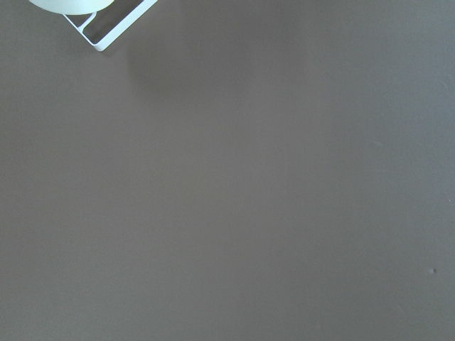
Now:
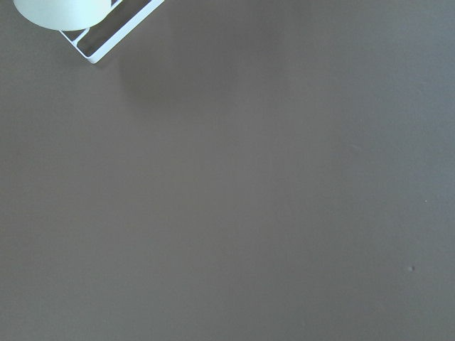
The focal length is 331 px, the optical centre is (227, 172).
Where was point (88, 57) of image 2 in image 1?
[95, 45]
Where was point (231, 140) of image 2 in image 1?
[245, 134]
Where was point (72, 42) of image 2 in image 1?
[78, 28]
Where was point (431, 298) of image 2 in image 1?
[452, 301]
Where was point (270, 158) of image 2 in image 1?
[286, 153]
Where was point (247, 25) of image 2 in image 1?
[263, 11]
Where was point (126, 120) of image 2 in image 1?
[134, 111]
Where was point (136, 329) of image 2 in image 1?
[145, 330]
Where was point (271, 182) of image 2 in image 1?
[287, 179]
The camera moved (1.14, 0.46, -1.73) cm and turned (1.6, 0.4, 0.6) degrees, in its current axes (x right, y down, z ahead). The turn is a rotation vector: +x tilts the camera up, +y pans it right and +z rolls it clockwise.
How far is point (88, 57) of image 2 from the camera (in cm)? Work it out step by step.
In image 1: (95, 45)
Lens distortion: small
Corrected for the turn = (95, 45) rotated by (-1.6, -0.4, -0.6) degrees = (92, 57)
Parallax in x = 92 - 88 = 4 px, too small to triangulate
Depth: about 35.7 cm
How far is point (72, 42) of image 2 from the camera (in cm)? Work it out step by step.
In image 1: (78, 28)
Lens distortion: small
Corrected for the turn = (78, 28) rotated by (-1.6, -0.4, -0.6) degrees = (76, 40)
Parallax in x = 76 - 72 = 4 px, too small to triangulate
Depth: about 35.7 cm
